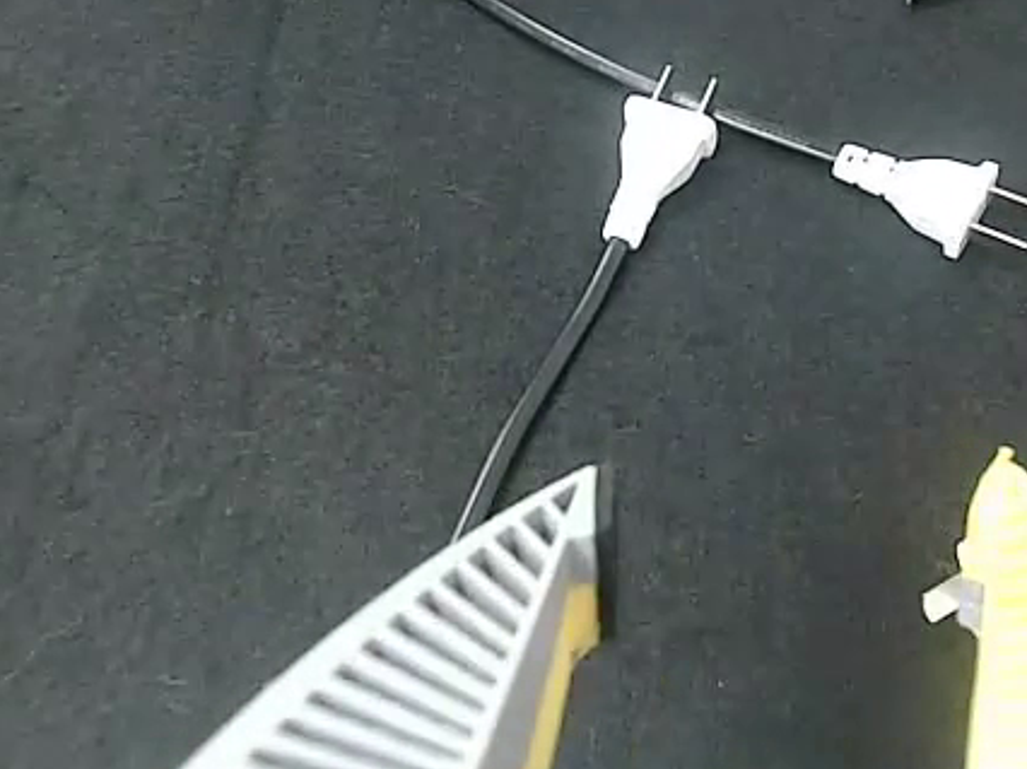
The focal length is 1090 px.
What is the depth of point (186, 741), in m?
0.203
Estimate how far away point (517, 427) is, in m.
0.238
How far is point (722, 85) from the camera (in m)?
0.297
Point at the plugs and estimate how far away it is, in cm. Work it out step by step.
Location: (654, 153)
Edges: (619, 152), (698, 166)
Apparent span = √((698 - 619)² + (166 - 152)²) = 80 px
True span ≈ 2.0 cm
Depth = focal length × true span / apparent span = 1090 × 2.0 / 80 = 27.2 cm
